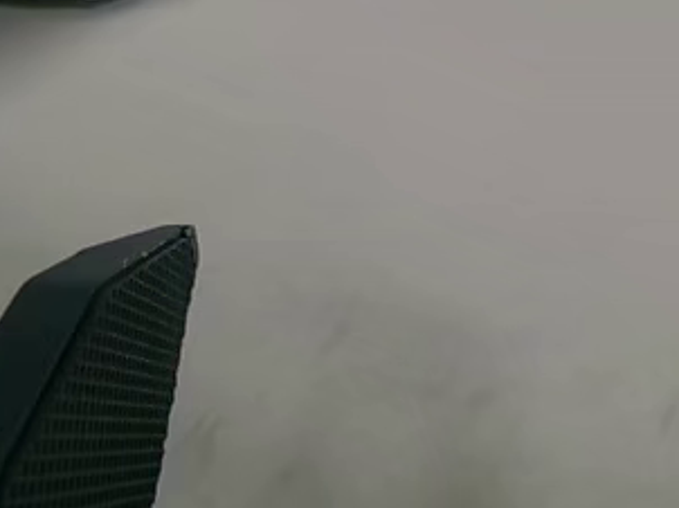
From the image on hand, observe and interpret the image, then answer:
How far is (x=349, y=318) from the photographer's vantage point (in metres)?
0.194

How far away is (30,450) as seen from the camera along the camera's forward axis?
0.064 meters

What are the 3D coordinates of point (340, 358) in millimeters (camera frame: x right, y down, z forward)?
(1, 21, 187)

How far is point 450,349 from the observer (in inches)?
7.44

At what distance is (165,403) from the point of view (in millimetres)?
94

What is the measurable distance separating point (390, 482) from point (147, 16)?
0.579 ft

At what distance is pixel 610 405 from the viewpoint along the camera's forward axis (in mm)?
175

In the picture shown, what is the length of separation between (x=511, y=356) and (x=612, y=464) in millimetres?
31

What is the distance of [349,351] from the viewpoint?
18.8 centimetres

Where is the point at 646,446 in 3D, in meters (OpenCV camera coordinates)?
(0.057, 0.035, 0.166)

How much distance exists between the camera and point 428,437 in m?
0.174

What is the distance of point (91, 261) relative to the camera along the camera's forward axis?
0.283 ft

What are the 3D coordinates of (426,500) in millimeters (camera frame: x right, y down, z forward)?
(16, 44, 165)

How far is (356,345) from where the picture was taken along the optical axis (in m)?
0.190

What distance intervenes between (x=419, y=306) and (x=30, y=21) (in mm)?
161
